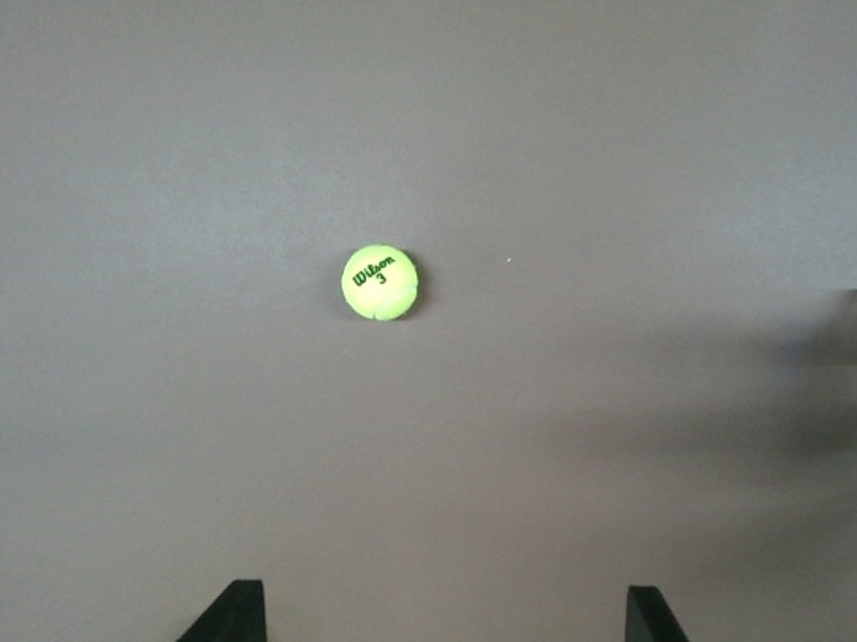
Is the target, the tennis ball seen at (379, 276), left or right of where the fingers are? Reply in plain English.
Measured against the claw, the tennis ball seen at (379, 276) lies left.
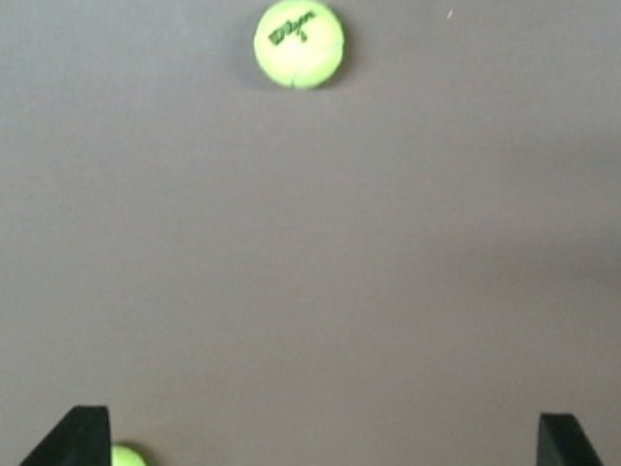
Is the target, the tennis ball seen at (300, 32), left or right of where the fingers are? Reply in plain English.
Measured against the claw, the tennis ball seen at (300, 32) lies left.
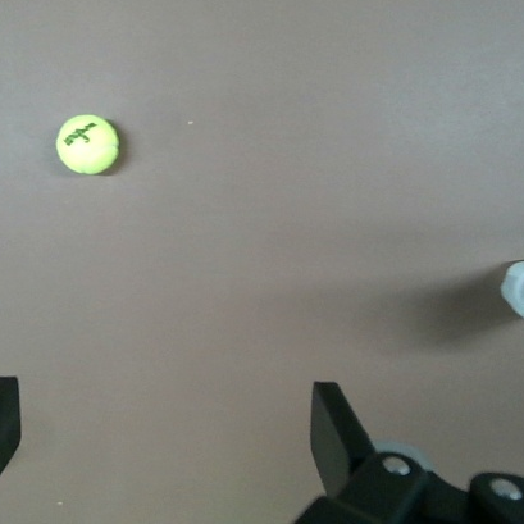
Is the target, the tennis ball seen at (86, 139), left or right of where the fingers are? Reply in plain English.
Measured against the claw, the tennis ball seen at (86, 139) lies left.
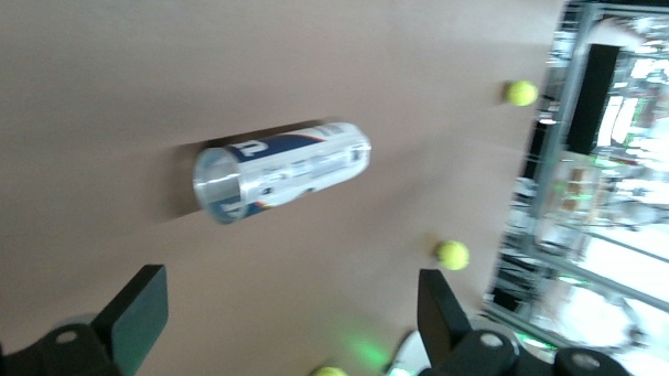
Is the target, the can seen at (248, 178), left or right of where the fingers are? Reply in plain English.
Measured against the claw, the can seen at (248, 178) lies left.
